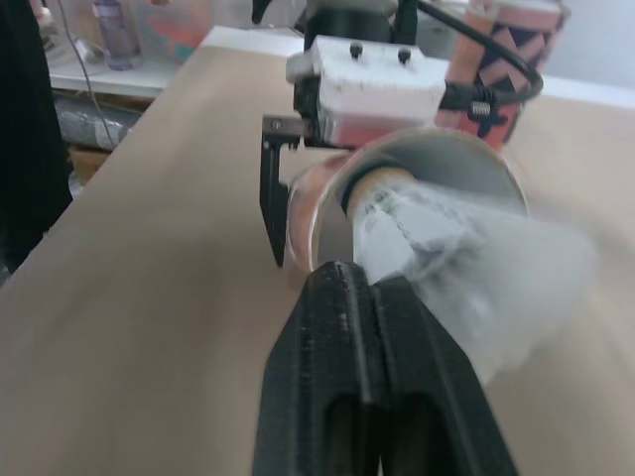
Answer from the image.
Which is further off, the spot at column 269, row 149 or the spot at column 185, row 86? The spot at column 185, row 86
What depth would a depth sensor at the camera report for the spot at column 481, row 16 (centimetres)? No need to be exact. 27 cm
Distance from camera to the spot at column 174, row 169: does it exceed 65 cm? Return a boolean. False
